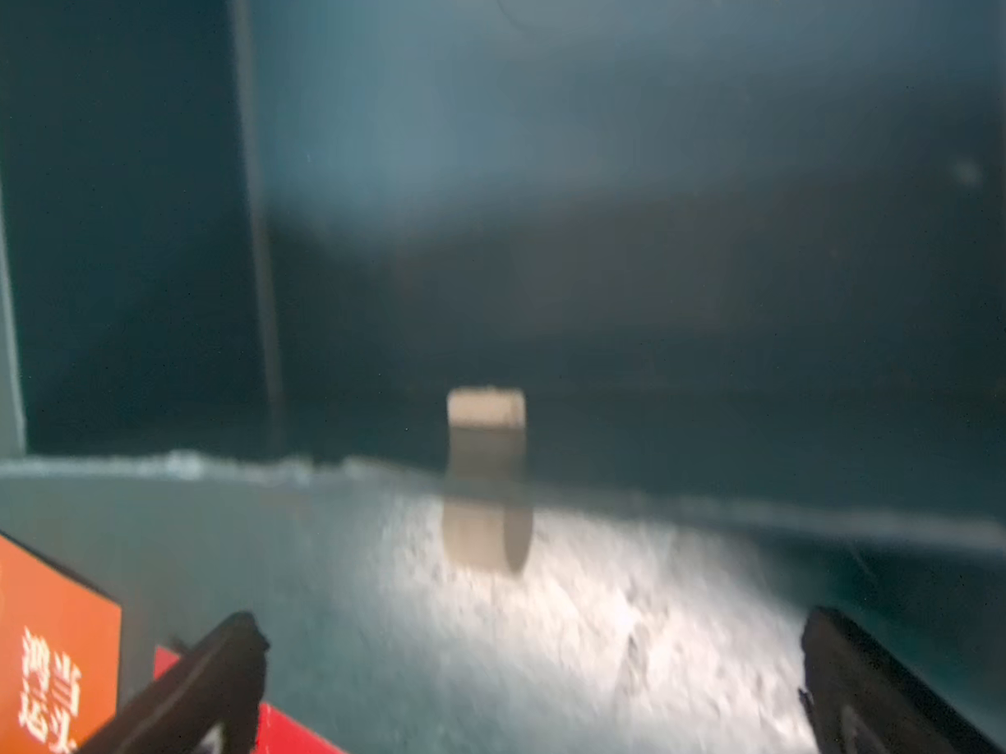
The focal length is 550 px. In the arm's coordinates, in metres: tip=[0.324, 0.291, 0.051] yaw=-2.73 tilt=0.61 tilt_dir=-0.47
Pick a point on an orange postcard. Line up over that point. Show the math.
Orange postcard: pixel (46, 627)
Going straight down, the gripper lands at: (589, 564)
Gap right in the picture ~ -0.228 m
Gap up in the picture ~ -0.061 m
Picture right, in the arm's axes = (cos(yaw), sin(yaw)) = (cos(-2.73), sin(-2.73)) = (-0.916, -0.400)
Picture up, in the arm's axes = (-sin(yaw), cos(yaw)) = (0.400, -0.916)
Move = gap right * picture right + gap up * picture up = -0.228 * (-0.916, -0.400) + (-0.061) * (0.400, -0.916) = (0.184, 0.147) m
Goal = tip + move = (0.324, 0.291) + (0.184, 0.147) = (0.508, 0.438) m
Distance to move = sqrt(0.184**2 + 0.147**2) = 0.236 m
Lined up already (within 0.02 m)? 0.236 >= 0.02, so no
